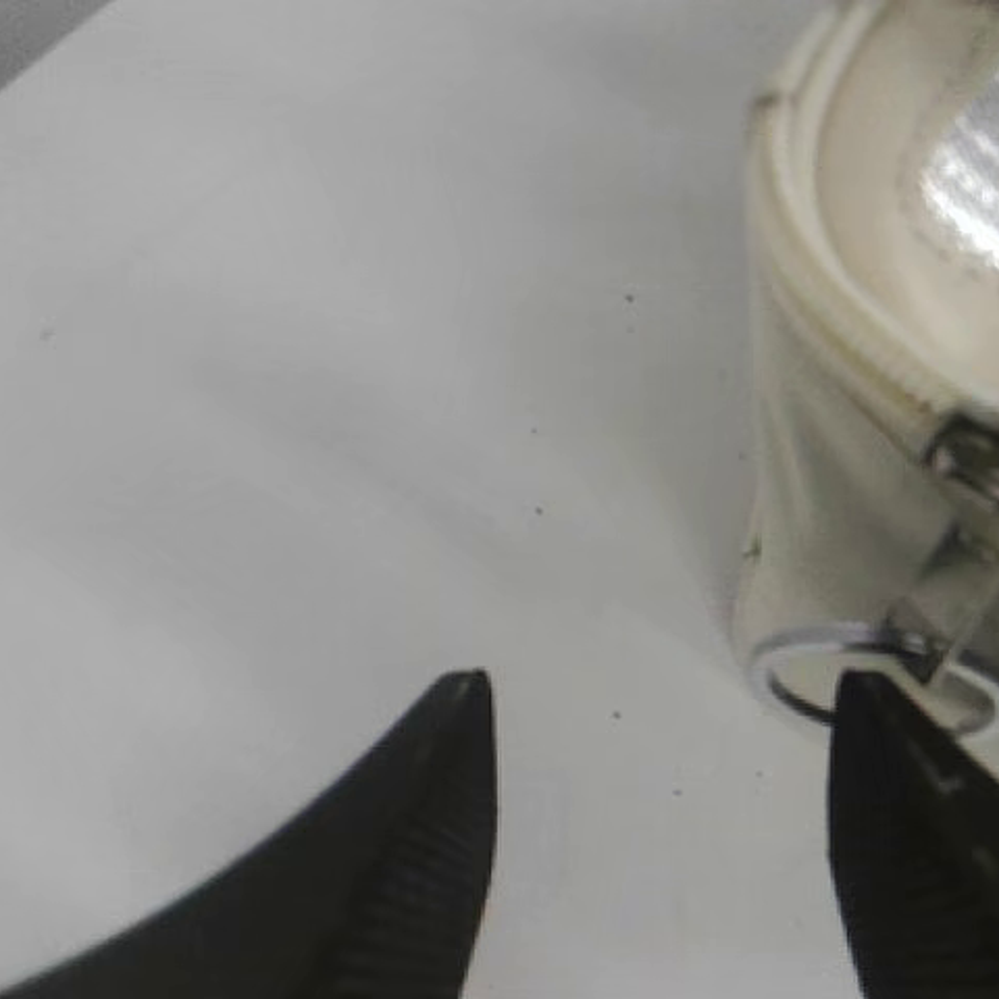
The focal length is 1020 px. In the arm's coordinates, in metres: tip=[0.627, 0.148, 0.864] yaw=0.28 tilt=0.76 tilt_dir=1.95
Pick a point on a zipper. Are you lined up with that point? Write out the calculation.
Zipper: at (987, 460)
Going straight down, the gripper lands at: (697, 824)
Error right in the image ≈ 0.034 m
Error up in the image ≈ 0.028 m
Image right, in the arm's axes = (cos(yaw), sin(yaw)) = (cos(0.28), sin(0.28)) = (0.961, 0.276)
Image up, in the arm's axes = (-sin(yaw), cos(yaw)) = (-0.276, 0.961)
Move = error right * image right + error up * image up = 0.034 * (0.961, 0.276) + 0.028 * (-0.276, 0.961) = (0.025, 0.036) m
New position = tip + move = (0.627, 0.148) + (0.025, 0.036) = (0.652, 0.184) m
Distance to move = sqrt(0.025^2 + 0.036^2) = 0.044 m
Lined up (within 0.02 m)? 0.044 >= 0.02, so no
